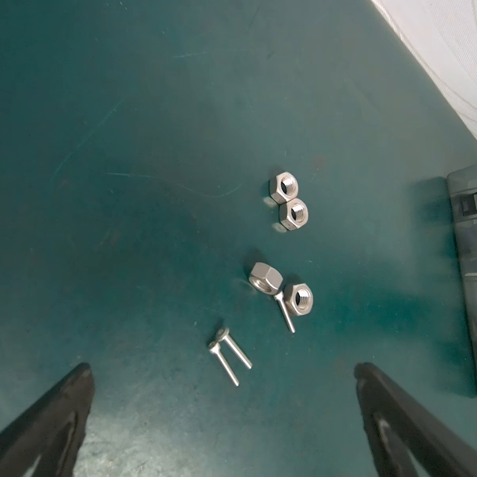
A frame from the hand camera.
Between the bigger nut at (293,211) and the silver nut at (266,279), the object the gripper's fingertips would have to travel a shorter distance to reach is the silver nut.
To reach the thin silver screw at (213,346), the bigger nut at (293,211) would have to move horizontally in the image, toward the left.
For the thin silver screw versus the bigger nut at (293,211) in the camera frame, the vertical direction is down.
